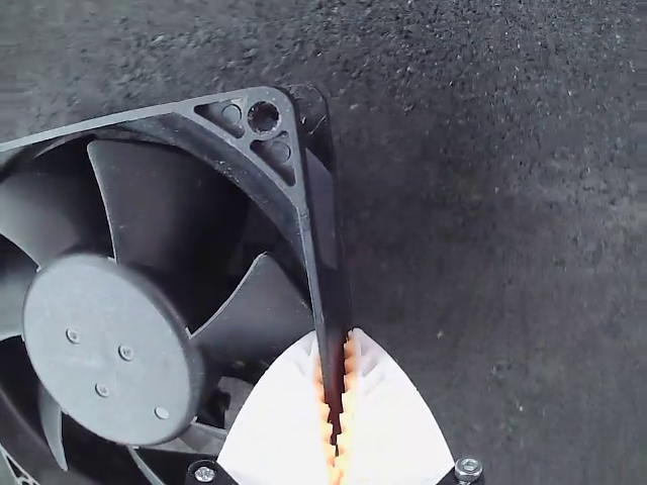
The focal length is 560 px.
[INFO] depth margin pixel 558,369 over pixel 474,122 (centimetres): 2
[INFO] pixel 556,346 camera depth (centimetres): 14
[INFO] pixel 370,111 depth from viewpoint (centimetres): 13
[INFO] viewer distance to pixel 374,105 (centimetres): 13
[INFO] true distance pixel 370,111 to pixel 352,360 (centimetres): 6
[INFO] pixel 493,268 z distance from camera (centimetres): 14
